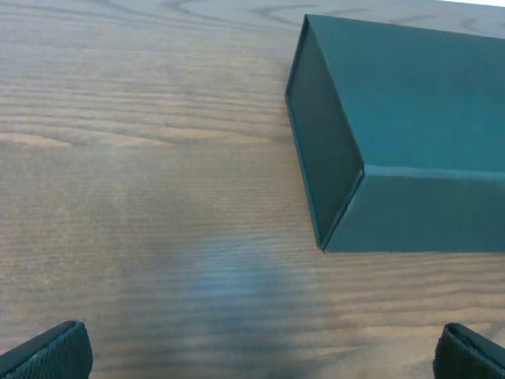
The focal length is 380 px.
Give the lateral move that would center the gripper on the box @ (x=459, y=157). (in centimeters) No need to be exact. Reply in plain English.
12 centimetres to the right to line up with the box @ (x=459, y=157).

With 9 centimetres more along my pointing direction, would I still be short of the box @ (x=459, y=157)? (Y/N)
Y

